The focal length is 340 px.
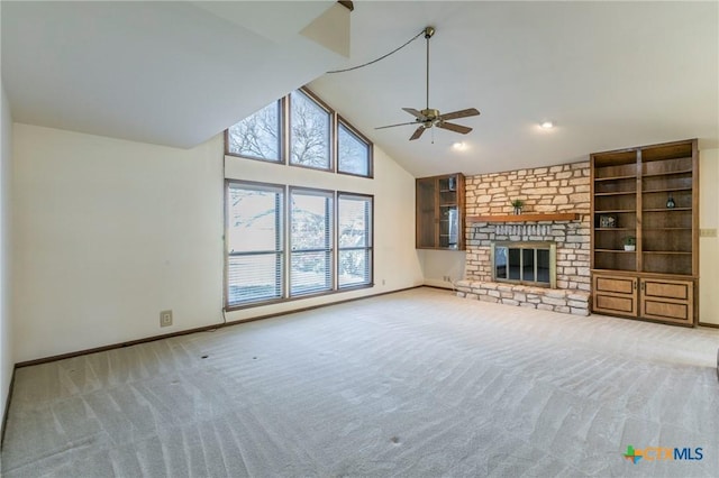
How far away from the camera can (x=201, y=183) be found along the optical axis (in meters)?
4.58

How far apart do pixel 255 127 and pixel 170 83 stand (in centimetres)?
274

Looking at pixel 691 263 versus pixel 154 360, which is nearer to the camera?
pixel 154 360

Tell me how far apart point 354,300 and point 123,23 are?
5354 mm

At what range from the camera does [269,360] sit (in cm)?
358

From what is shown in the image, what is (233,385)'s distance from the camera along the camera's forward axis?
3.01 metres

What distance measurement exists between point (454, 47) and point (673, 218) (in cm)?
431

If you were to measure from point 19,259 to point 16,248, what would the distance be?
0.12 meters

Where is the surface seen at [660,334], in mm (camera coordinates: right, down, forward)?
(3944, 1261, 4457)

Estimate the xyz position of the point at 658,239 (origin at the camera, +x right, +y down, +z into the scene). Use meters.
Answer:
(4.68, 0.01, 5.31)

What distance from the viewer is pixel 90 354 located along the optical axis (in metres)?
3.73

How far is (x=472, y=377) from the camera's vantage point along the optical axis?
124 inches

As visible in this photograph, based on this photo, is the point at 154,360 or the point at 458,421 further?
the point at 154,360

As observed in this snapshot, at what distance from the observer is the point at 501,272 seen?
6.79m

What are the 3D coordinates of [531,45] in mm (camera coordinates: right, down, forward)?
(1876, -2108, 3693)

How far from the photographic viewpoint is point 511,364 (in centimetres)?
347

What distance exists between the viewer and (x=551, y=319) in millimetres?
5254

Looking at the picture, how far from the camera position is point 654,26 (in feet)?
10.5

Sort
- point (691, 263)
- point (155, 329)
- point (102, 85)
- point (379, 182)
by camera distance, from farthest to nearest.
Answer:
1. point (379, 182)
2. point (691, 263)
3. point (155, 329)
4. point (102, 85)

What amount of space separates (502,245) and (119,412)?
20.9 feet

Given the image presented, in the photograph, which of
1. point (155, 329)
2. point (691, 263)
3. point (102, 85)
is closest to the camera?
point (102, 85)

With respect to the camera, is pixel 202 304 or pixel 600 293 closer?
pixel 202 304

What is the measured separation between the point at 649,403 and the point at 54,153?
5977 mm
